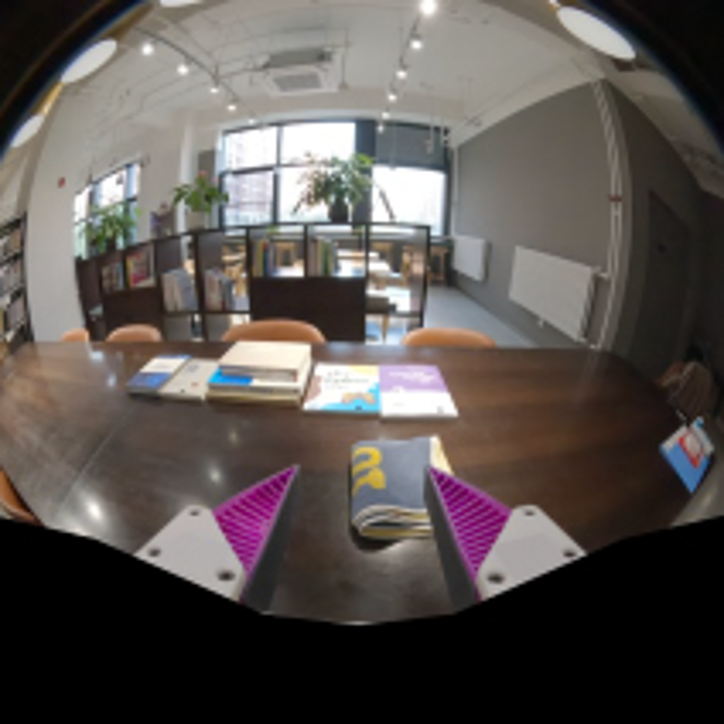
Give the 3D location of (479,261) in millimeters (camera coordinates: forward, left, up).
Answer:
(4326, -1886, 1598)

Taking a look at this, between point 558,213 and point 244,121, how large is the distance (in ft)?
18.98

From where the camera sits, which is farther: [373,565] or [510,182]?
[510,182]

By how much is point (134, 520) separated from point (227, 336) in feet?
2.89

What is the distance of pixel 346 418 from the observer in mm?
691

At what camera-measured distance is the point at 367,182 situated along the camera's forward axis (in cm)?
162.3

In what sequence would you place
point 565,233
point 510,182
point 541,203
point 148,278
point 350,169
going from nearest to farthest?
point 350,169 → point 148,278 → point 565,233 → point 541,203 → point 510,182

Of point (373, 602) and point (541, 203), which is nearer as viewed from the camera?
point (373, 602)

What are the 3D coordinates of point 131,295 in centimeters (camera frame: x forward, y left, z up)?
(175.9, 179.4, 50.5)

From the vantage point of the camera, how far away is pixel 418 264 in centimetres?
194.5

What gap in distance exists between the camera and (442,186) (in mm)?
5220

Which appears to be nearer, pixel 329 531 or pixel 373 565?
pixel 373 565

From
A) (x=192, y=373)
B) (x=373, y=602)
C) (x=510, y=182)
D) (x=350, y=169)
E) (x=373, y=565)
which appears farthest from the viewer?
(x=510, y=182)

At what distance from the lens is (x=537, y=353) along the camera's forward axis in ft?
3.52

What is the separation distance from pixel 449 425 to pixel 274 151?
6.39 meters

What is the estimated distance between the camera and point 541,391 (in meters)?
0.81

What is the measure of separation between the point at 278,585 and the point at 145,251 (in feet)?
7.99

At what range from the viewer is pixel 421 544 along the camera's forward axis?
397mm

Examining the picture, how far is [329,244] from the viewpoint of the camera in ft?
5.67

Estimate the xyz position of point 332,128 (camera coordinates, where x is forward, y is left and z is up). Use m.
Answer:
(4.620, 0.574, 4.703)

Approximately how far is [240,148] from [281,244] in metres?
2.58

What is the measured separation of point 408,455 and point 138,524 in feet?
1.70

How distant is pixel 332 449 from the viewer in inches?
23.47
